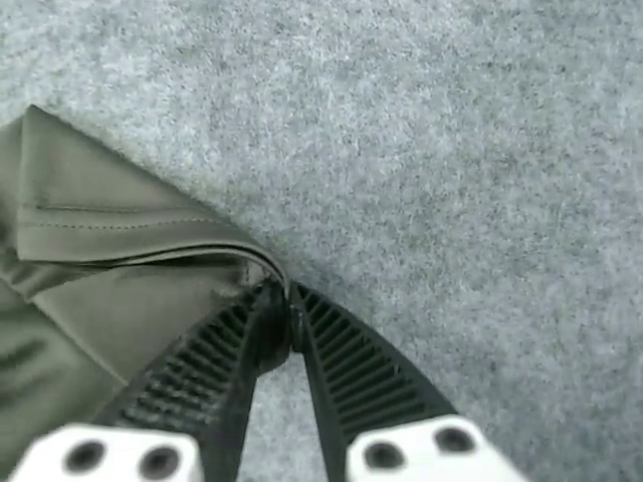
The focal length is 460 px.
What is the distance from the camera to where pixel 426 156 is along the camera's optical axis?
15.1 cm

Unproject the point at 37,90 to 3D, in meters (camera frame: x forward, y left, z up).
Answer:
(0.154, 0.094, 0.049)

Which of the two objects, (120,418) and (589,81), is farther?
(589,81)

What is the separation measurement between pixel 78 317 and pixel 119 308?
13 mm

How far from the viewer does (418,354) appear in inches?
5.74

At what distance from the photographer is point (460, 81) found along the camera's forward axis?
0.15 meters

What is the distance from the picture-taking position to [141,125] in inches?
5.99

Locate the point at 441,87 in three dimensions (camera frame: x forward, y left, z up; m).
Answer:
(0.153, -0.042, 0.049)

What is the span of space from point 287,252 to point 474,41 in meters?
0.09

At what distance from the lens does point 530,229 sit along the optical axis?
0.15 metres

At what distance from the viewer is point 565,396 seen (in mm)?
144

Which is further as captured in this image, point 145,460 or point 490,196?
point 490,196

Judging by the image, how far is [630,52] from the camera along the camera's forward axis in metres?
0.15

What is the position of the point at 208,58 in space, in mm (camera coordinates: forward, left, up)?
(153, 36, 59)

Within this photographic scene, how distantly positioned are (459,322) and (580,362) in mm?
39

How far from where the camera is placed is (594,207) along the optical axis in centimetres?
14.9

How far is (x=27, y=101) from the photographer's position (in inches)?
6.07

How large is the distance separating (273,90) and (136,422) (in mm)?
110

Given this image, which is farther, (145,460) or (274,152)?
(274,152)

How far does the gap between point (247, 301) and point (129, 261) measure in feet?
0.14

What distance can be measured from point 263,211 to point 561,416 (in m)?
0.11
